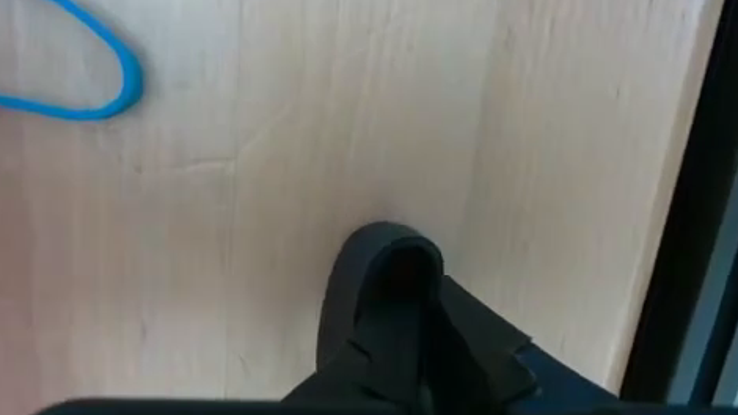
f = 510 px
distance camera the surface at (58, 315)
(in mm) Around 94 millimeters.
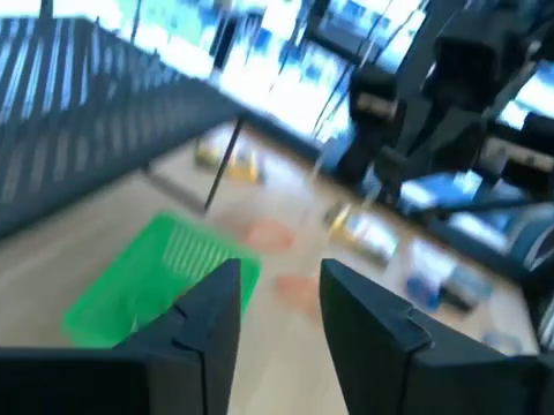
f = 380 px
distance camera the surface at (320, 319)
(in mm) Around 419 millimeters.
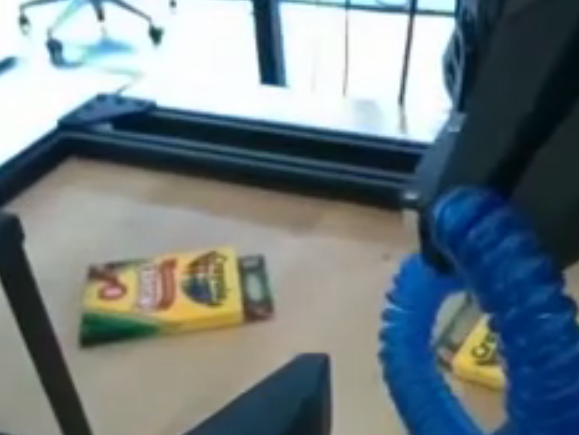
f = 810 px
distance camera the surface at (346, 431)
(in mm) Around 415 millimeters.
